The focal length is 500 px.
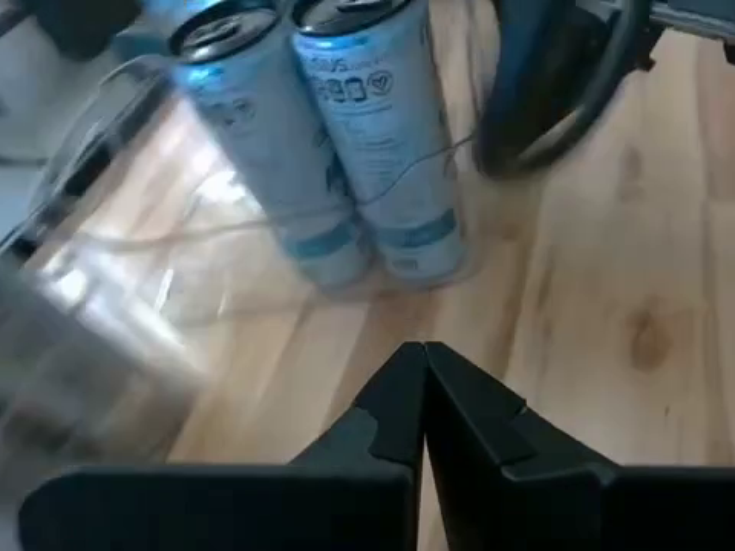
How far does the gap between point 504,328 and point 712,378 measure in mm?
99

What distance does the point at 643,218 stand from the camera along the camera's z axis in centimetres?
28.8

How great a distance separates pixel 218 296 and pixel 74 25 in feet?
12.379

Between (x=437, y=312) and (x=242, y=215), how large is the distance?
0.615ft

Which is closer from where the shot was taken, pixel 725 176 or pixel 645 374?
pixel 645 374

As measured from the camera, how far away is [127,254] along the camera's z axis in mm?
403

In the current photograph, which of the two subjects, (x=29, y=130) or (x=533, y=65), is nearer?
(x=533, y=65)

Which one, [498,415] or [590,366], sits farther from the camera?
[590,366]

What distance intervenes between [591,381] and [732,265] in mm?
102

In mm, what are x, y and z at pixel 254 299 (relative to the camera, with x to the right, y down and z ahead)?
(-75, 16, 335)

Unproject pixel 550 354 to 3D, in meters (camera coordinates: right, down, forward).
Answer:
(0.095, 0.041, 0.254)

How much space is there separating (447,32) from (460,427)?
1.583ft

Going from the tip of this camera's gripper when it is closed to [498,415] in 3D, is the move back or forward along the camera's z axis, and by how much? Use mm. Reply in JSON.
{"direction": "back", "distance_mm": 39}

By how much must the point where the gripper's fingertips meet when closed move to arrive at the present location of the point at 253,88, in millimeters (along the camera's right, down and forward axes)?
(-62, -99, 102)

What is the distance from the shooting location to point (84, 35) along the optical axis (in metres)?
3.298

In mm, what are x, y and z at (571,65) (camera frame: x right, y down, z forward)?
(91, -94, 217)

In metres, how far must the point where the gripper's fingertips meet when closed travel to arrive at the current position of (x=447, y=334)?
0.172

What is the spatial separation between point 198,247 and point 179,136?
168 millimetres

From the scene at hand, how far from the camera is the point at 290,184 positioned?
24.8 cm

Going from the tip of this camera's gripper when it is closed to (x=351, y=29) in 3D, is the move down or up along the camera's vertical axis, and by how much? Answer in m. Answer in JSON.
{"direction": "up", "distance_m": 0.115}

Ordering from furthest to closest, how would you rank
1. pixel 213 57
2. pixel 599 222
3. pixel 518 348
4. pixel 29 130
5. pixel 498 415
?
pixel 29 130 → pixel 599 222 → pixel 518 348 → pixel 213 57 → pixel 498 415

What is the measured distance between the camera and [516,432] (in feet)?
0.214

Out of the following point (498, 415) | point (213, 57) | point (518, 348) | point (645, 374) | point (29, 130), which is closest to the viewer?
point (498, 415)

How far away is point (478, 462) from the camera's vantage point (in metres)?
0.065

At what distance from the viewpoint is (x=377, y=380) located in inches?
3.30

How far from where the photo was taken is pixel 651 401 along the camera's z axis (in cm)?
22.6

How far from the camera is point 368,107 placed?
0.704 feet
